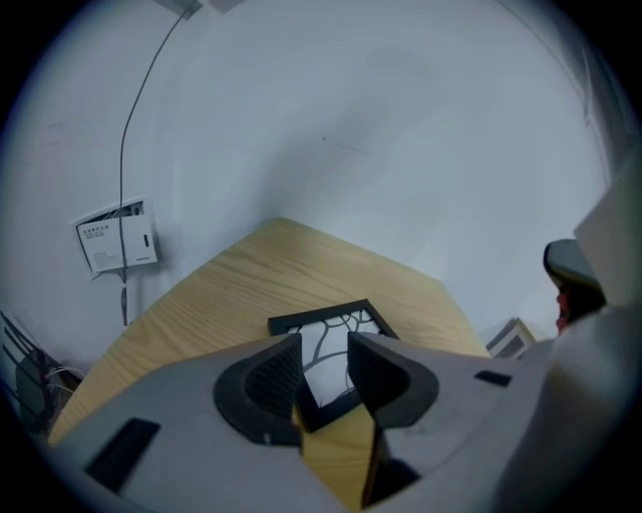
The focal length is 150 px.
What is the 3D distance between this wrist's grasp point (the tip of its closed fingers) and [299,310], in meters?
0.09

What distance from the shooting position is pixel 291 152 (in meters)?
0.35

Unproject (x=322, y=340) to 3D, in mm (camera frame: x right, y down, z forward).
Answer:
(0, 95, 157)

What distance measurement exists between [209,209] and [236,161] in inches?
8.17

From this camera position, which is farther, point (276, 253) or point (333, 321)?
point (276, 253)

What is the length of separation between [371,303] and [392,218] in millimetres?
262

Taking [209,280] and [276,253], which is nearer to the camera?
[209,280]

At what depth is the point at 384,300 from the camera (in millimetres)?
271

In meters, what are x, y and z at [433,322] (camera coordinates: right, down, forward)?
(0.232, 0.138, 0.258)

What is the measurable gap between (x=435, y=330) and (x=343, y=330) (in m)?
0.21

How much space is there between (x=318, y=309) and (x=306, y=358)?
0.08 m

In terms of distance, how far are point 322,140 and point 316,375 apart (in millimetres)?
457

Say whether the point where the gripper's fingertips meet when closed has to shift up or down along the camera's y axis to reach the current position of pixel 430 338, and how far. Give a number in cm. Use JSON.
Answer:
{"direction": "down", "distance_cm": 9.5}

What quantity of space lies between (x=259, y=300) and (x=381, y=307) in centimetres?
20.2

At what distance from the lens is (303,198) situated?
1.336 ft

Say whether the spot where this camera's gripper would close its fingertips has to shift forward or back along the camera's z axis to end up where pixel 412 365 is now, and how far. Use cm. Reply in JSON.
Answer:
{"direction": "back", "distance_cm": 5.8}

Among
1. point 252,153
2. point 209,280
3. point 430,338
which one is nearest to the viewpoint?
point 209,280

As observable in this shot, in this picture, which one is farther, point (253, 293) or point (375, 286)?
point (375, 286)

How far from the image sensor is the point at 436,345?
206 millimetres

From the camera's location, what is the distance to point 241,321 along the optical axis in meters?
0.15

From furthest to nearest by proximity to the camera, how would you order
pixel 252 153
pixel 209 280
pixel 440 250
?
1. pixel 440 250
2. pixel 252 153
3. pixel 209 280

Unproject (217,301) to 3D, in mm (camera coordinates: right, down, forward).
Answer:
(-127, 55, 158)

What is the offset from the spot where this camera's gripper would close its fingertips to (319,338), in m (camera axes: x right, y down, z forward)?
(-0.011, 0.040, 0.048)

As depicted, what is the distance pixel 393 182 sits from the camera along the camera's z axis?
0.35 metres

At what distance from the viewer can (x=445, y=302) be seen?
34.7cm

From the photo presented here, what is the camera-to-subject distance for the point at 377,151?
323mm

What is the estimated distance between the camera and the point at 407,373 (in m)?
0.05
